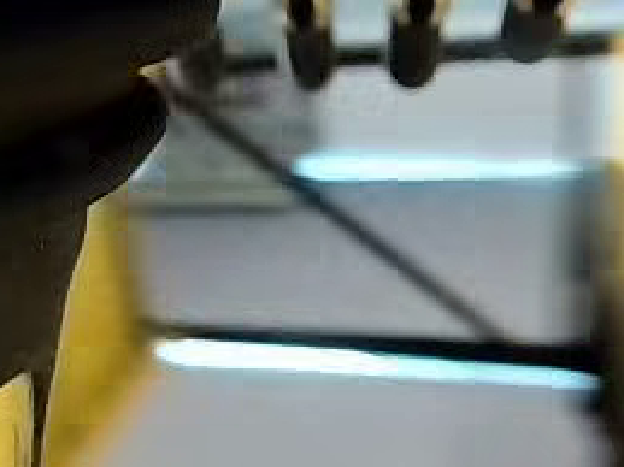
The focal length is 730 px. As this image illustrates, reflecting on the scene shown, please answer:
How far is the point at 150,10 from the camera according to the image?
65 millimetres

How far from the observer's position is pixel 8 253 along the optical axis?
0.068m

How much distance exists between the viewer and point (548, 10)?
171mm

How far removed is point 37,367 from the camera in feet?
0.283

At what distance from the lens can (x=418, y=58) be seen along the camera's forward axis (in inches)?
7.33

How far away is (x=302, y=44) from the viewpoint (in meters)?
0.175

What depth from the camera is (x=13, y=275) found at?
71 millimetres
